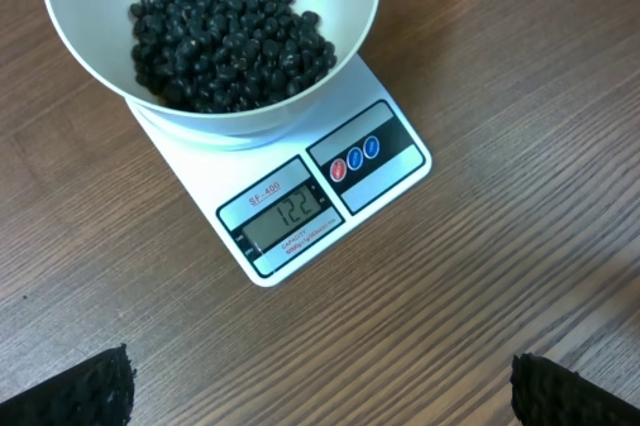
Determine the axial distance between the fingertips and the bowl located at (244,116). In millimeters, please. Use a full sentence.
Along where the gripper points, the separation between its tips and the bowl located at (244,116) is 128 mm.
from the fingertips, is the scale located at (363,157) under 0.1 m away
No
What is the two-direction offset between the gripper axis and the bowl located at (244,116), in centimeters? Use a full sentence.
Aligning the claw with the bowl located at (244,116) in the gripper's own frame takes 4.1 cm to the left and 3.4 cm up.
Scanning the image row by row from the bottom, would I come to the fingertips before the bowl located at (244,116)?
Yes.
